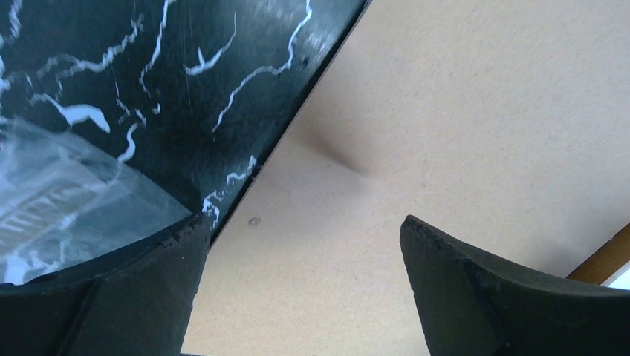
Question: Identify whichever of pixel <603, 300> and pixel <96, 137> lies farther from the camera.
Answer: pixel <96, 137>

Question: Identify whichever of pixel <318, 15> and pixel <355, 153> lies farther from the camera.
Answer: pixel <355, 153>

Question: Identify whichever of pixel <342, 147> and pixel <385, 248> lies farther from the camera.
Answer: pixel <385, 248>

Question: Tell me the distance between the camera and pixel <96, 307>. Report lengths in millimetres.
Answer: 70

Question: What's the 3D distance pixel <96, 137> to pixel <385, 248>, in millimetres?
Answer: 164

